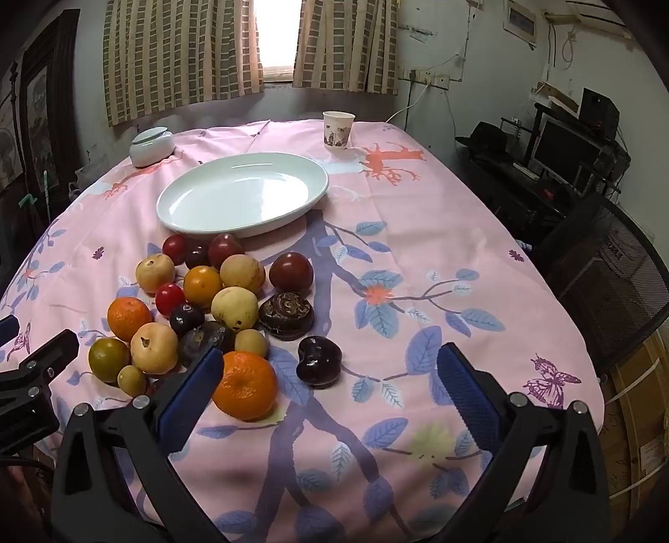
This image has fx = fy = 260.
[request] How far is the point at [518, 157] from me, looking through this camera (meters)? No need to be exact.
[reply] 1.11 meters or so.
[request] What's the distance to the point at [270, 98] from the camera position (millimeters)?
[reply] The depth is 1015 millimeters.
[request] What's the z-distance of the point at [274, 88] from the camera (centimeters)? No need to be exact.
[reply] Its depth is about 98 centimeters.
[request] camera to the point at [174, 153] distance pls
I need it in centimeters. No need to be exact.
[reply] I'd say 56 centimeters.
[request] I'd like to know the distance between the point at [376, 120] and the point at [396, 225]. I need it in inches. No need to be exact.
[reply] roughly 42 inches
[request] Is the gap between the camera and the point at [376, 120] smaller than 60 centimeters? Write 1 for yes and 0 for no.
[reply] 0
